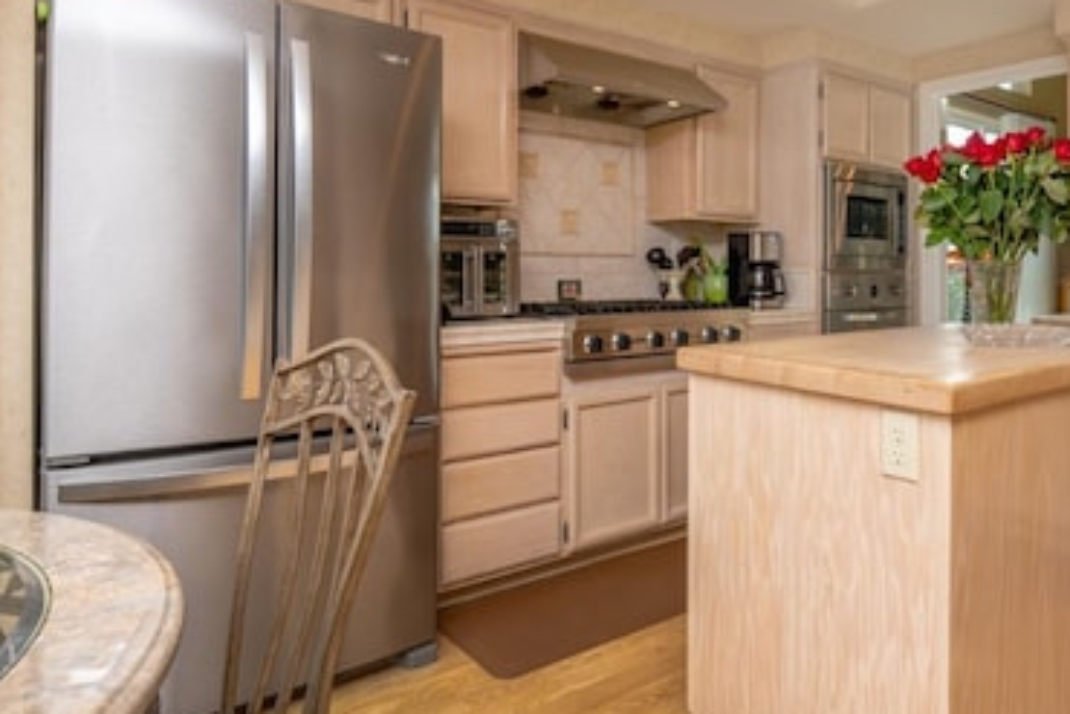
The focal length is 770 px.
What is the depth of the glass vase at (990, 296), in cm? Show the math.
Endpoints: (993, 259), (993, 325)
Actual size ≈ 16.3 cm
Size in the image = 325 - 259 = 66 px
Depth = focal length * actual size / size in the image = 770 * 16.3 / 66 = 190.2 cm
